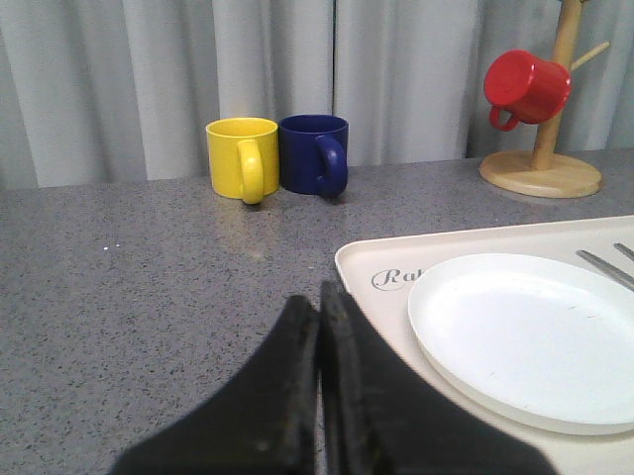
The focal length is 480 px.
### What's the camera's distance to the surface at (546,335)?
A) 14 in
B) 6 in
C) 9 in
A

### Estimate the camera's range to the surface at (489,385).
A) 13 in
B) 26 in
A

### Depth of the surface at (460,271) from the viewer?
A) 66 in
B) 33 in
C) 17 in
C

### Checking: how far is the surface at (137,128) from the surface at (460,271)?
A) 40 in
B) 18 in
C) 4 in
D) 8 in
B

